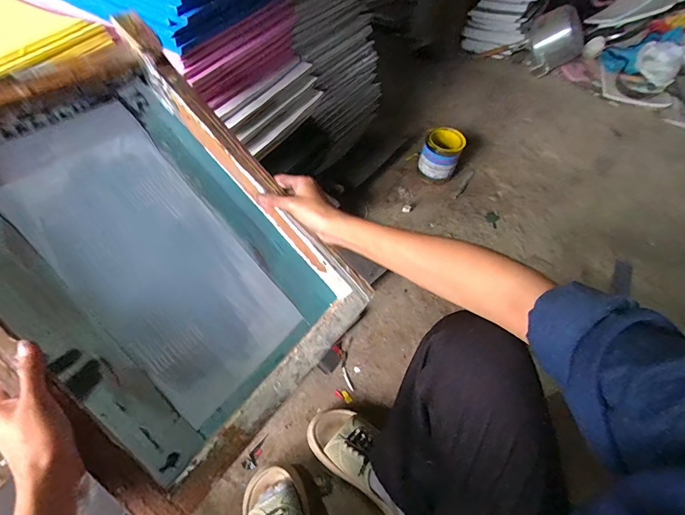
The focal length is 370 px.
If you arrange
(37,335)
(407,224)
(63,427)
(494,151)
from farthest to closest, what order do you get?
1. (494,151)
2. (407,224)
3. (37,335)
4. (63,427)

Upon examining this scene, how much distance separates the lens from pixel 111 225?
41.8 centimetres

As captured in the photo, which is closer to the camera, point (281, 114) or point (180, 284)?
point (180, 284)

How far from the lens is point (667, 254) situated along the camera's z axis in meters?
1.101

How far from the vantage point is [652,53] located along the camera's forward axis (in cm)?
151.1

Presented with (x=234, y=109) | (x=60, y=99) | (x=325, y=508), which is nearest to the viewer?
(x=60, y=99)

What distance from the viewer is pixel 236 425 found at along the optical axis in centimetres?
37.3

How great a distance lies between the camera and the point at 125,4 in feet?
1.909

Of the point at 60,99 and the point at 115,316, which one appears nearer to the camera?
the point at 115,316

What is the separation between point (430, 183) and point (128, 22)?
863 mm

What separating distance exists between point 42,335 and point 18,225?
4.62 inches

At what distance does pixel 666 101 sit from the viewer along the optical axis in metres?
1.475

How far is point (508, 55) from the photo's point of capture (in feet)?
5.362

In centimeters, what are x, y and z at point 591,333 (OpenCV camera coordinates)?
(17.2, 5.3, 26.0)

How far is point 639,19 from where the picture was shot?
1.699 m

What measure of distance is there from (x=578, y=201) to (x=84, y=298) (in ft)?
4.180

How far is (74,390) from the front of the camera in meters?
0.347

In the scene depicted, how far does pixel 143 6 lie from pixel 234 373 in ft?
1.813

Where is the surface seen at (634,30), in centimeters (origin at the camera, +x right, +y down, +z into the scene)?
(133.0, -103.4, 173.6)

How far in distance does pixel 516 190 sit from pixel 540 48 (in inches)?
31.80

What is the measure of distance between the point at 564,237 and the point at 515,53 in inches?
39.41

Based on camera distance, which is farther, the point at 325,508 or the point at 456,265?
the point at 325,508

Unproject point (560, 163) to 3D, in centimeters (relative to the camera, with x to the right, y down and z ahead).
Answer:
(70.1, -30.1, 121.2)
